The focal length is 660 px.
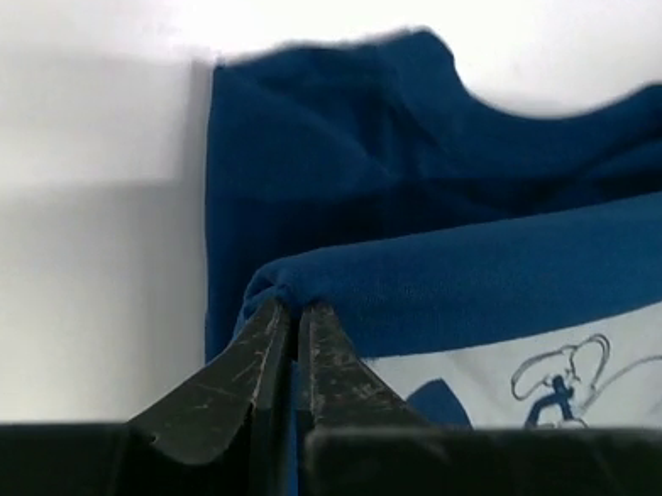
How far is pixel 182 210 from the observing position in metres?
0.222

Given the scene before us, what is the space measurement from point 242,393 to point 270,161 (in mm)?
143

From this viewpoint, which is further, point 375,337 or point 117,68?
point 117,68

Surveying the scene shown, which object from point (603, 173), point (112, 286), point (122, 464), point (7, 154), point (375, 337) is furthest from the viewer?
point (603, 173)

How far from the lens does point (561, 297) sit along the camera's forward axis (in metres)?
0.206

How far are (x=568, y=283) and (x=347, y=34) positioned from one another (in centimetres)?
11.1

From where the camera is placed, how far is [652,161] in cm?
29.8

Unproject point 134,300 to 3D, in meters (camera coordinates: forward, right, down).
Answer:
(0.225, -0.067, 0.018)

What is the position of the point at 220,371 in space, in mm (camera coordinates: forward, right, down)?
(100, -17, 19)

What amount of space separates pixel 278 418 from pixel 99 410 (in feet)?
0.562

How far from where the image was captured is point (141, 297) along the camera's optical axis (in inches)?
8.88

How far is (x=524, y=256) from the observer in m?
0.192

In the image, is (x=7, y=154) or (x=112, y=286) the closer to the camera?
(x=7, y=154)

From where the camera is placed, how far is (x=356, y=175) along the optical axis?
0.778ft

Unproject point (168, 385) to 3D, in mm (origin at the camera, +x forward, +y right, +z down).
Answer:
(240, -59, 50)

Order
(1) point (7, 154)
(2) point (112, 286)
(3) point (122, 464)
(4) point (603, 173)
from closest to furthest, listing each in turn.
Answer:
(3) point (122, 464)
(1) point (7, 154)
(2) point (112, 286)
(4) point (603, 173)

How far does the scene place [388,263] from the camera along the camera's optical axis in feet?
0.550

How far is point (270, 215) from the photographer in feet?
0.748

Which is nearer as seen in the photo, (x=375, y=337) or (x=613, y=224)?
(x=375, y=337)

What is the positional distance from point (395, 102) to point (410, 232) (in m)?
0.049

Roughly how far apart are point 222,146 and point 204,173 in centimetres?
1.2

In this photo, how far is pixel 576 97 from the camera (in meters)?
0.280

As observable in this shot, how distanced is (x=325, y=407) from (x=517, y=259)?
12.0 cm
